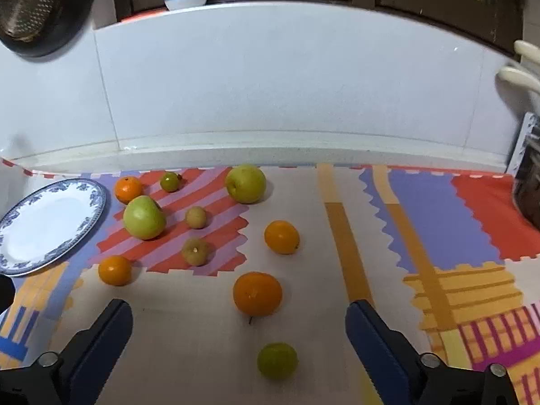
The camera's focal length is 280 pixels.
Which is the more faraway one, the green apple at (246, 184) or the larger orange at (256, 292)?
The green apple
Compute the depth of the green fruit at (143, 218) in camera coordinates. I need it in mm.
291mm
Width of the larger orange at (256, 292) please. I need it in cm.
4.0cm
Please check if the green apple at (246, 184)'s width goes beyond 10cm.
No
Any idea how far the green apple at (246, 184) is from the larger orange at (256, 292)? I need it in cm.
15.2cm
